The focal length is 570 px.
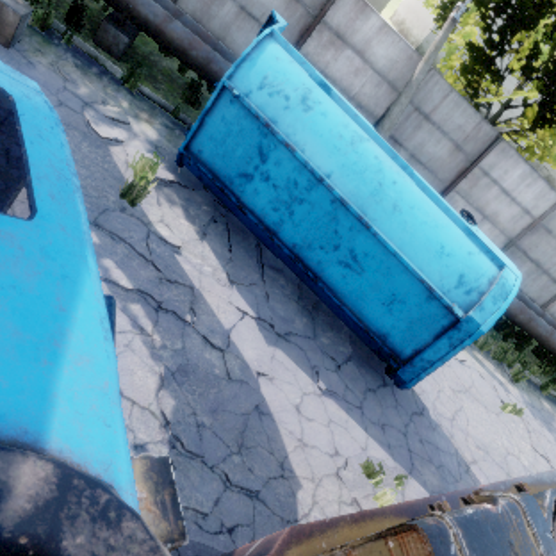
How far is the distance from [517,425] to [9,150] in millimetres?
13028

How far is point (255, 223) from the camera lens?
971cm

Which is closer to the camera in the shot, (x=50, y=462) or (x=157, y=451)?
(x=50, y=462)

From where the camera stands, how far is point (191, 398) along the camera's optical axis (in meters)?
6.69

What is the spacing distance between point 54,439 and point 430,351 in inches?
324

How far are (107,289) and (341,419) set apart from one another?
385cm

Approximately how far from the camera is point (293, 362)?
867 cm

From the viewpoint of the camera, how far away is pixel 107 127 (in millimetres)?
10114

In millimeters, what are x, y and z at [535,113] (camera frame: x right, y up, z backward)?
(8969, 5536, -20656)

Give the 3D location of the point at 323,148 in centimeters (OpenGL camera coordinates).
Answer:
(71, 189, -911)

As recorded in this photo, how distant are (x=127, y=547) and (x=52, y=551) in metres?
0.21

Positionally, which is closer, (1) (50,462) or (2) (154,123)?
(1) (50,462)

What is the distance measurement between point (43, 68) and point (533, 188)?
13.3 m

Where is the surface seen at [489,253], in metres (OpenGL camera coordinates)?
(3.49, 0.33, -9.48)

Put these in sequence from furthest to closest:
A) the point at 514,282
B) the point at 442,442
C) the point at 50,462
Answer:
1. the point at 442,442
2. the point at 514,282
3. the point at 50,462

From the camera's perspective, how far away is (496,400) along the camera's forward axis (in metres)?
13.2

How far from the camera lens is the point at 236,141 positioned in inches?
373

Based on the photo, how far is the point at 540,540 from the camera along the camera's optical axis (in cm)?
305

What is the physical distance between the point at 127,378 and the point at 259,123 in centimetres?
472

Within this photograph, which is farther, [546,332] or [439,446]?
[546,332]

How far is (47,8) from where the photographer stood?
39.4 ft

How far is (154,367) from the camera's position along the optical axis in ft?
21.9

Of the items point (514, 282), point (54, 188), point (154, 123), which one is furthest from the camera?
point (154, 123)
